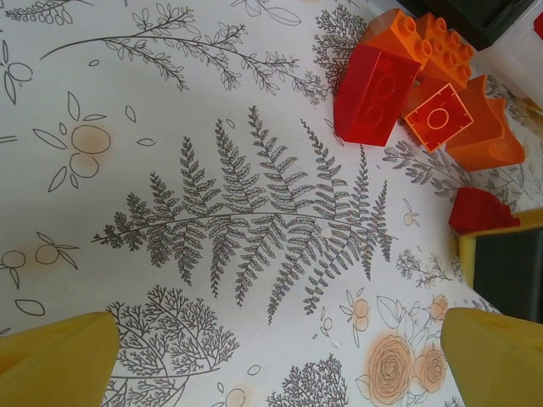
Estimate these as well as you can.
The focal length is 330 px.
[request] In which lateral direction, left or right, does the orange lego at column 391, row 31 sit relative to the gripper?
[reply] Right, judging by the image.
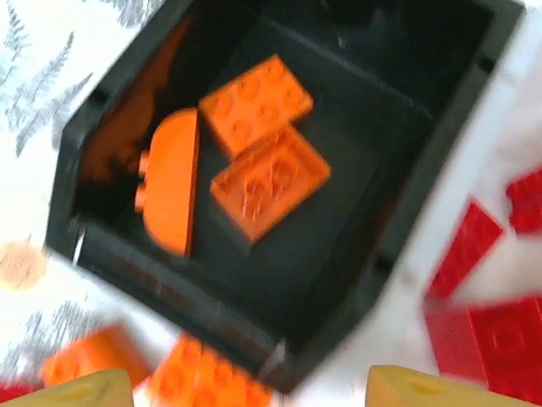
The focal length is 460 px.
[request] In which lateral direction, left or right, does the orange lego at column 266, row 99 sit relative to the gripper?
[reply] Right, judging by the image.
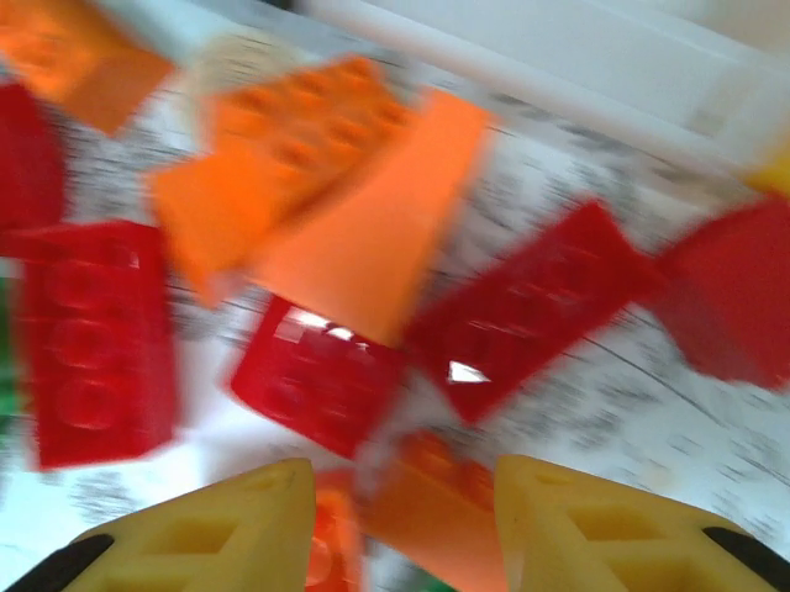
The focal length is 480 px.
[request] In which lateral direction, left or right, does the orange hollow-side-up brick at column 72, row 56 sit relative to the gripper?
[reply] Left, judging by the image.
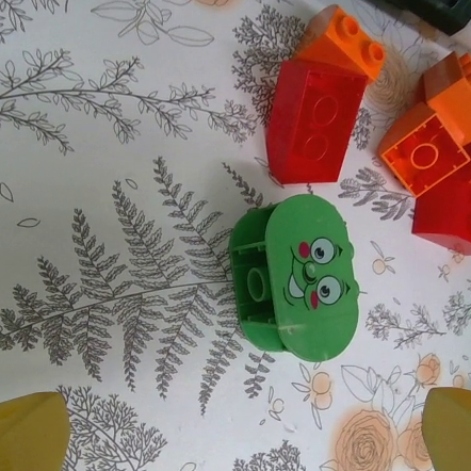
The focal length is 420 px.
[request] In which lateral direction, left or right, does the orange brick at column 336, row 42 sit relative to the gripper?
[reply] Right, judging by the image.
